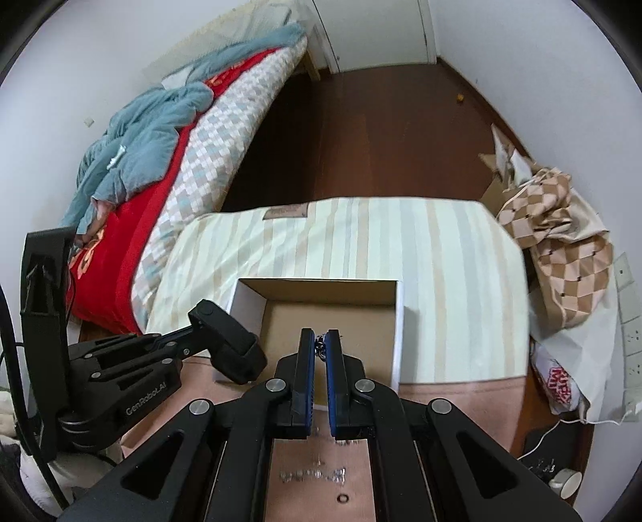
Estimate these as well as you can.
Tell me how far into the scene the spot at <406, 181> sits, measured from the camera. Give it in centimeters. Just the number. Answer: 91.6
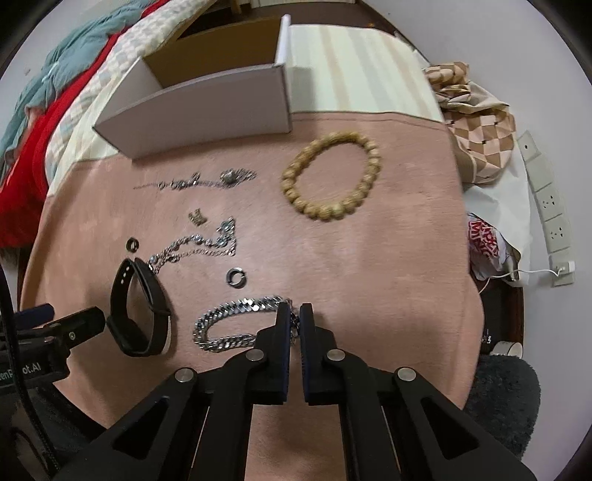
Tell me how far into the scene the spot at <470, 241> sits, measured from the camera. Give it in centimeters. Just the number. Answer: 45.0
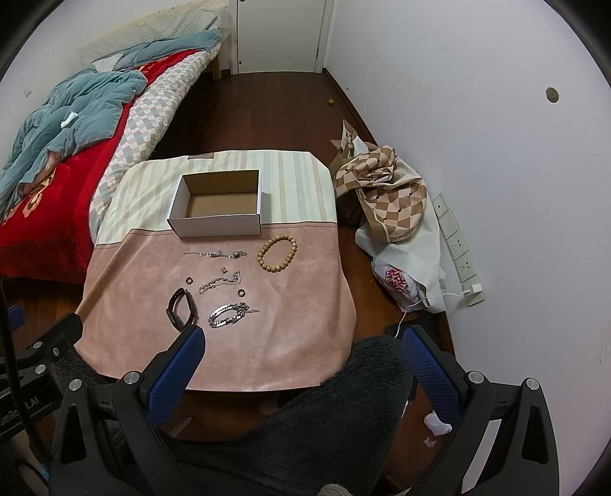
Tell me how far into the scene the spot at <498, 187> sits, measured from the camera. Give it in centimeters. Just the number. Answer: 51.2
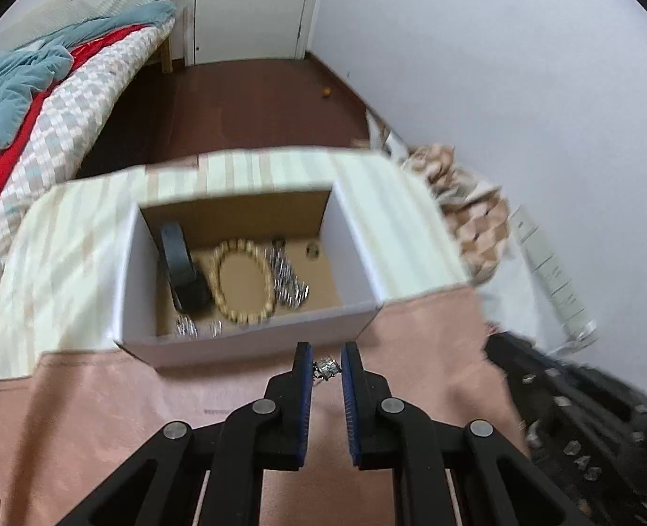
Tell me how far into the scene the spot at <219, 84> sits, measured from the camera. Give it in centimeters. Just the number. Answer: 145.3
